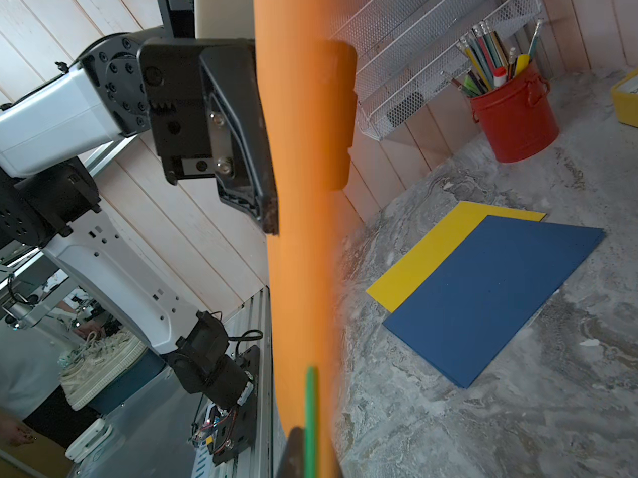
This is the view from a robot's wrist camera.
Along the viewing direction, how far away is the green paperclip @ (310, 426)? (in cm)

Approximately 7.9 centimetres

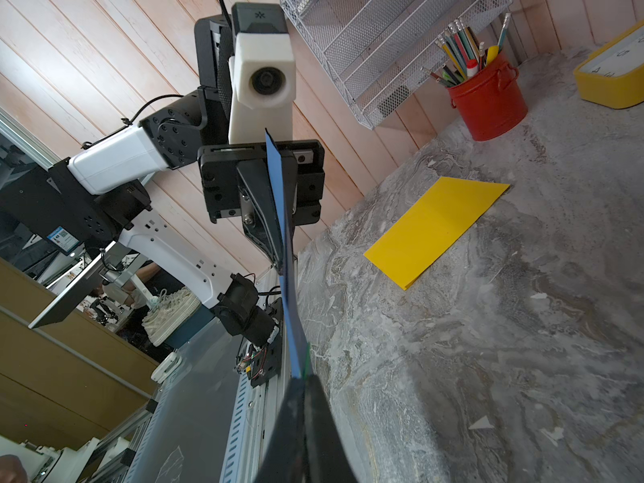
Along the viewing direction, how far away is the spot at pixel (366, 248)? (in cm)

Approximately 56.1 centimetres

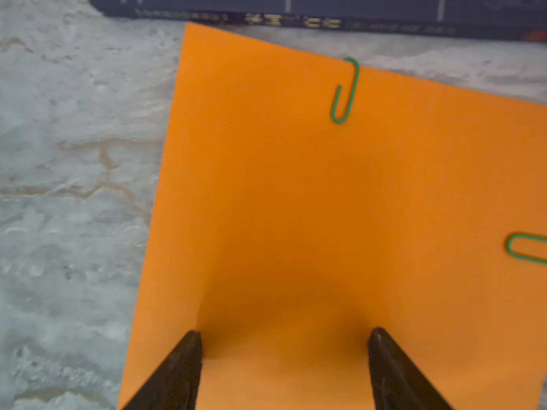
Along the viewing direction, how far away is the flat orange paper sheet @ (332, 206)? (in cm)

Approximately 9.0 centimetres

